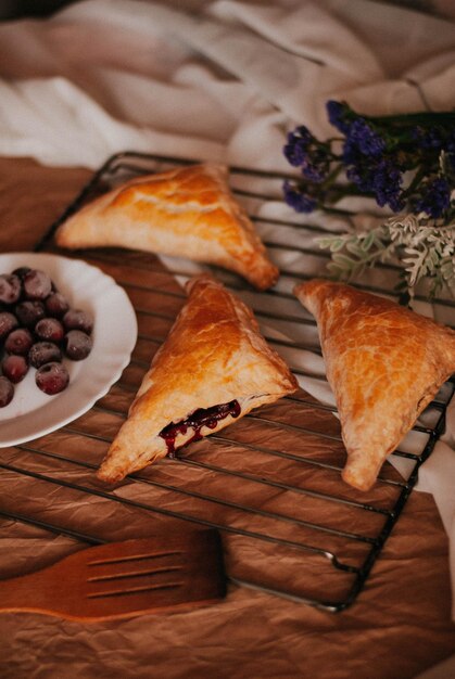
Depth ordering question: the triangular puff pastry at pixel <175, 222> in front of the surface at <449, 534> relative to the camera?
no
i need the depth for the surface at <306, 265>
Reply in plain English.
Estimated at 681 millimetres.
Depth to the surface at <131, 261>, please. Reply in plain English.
Its depth is about 704 millimetres.
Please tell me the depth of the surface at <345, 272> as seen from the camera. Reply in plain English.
About 654 millimetres from the camera.
